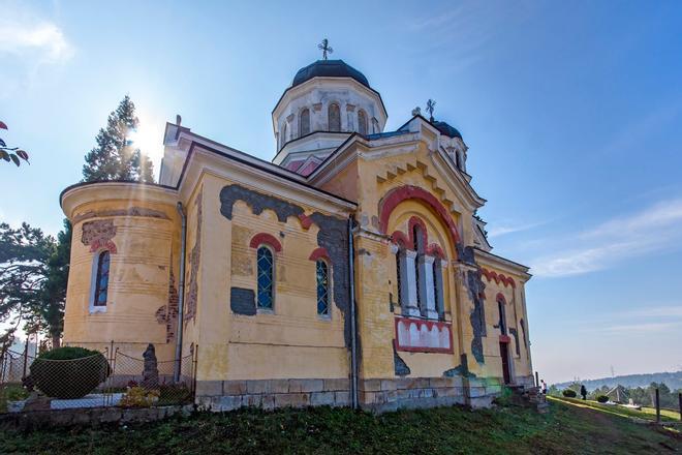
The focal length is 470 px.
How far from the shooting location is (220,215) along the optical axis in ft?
38.5

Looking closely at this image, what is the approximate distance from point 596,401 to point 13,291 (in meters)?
37.2

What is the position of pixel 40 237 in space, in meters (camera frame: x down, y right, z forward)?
(0.60, -18.24, 28.67)

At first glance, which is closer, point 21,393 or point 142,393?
point 142,393

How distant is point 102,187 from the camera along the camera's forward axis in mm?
14016

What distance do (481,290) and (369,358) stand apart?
424 inches

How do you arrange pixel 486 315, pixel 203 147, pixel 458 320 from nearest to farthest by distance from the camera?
pixel 203 147 → pixel 458 320 → pixel 486 315

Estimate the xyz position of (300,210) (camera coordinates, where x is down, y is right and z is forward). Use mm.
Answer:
(-487, -1166, 13484)

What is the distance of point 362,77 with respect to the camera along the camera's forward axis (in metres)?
24.3

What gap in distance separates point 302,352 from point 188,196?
5.48 meters

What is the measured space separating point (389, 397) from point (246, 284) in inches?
214

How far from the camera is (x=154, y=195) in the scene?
46.2 ft

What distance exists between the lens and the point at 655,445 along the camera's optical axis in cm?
1700

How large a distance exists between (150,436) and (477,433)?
8.93 m

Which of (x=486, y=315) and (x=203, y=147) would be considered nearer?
(x=203, y=147)

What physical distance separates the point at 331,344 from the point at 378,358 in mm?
1581

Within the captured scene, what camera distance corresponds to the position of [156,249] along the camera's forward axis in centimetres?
1377

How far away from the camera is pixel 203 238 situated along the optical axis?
11281mm

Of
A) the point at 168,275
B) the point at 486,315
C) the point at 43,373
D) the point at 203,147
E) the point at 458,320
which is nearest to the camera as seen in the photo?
the point at 43,373

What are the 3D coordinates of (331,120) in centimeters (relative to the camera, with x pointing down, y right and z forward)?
(-514, -47, 2269)

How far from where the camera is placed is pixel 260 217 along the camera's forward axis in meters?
12.6

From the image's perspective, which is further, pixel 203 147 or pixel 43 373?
pixel 203 147

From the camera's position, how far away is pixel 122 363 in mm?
12789
